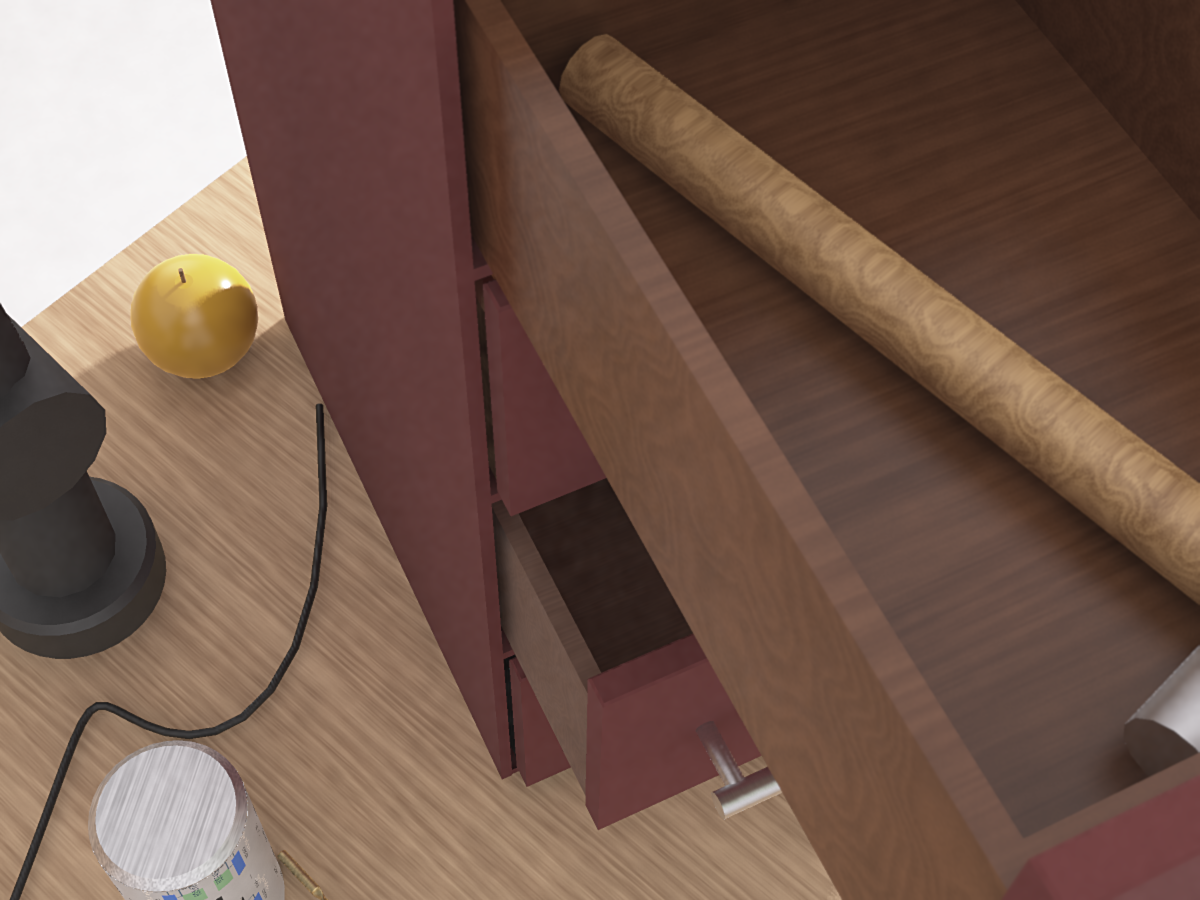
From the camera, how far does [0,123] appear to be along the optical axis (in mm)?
2276

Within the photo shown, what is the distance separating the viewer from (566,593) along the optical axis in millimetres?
762

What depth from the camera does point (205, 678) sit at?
893 millimetres

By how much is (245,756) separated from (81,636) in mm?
102

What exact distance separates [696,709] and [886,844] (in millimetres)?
271

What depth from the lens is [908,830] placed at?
359mm

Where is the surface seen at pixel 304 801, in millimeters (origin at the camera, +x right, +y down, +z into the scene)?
(-145, 173, 859)

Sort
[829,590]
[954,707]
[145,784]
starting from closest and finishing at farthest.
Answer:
[829,590], [954,707], [145,784]

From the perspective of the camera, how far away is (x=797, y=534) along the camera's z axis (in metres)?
0.359

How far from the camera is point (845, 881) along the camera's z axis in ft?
1.359

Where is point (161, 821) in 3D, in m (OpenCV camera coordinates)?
(-0.182, 0.154, 0.726)

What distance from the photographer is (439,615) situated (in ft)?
2.806

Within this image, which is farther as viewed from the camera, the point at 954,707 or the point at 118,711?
the point at 118,711

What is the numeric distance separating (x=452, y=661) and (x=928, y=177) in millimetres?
423

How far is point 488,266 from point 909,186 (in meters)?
0.132

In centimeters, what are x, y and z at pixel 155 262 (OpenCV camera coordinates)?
(-26.3, -11.1, 103.3)

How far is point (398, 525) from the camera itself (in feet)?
2.869

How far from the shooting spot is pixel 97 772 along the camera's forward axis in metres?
0.865

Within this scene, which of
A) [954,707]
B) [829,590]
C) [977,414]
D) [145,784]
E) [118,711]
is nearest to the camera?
[829,590]

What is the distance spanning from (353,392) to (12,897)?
28.8 cm

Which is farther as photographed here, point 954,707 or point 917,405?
point 917,405

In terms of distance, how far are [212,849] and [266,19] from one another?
1.099 feet

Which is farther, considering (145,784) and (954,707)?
(145,784)
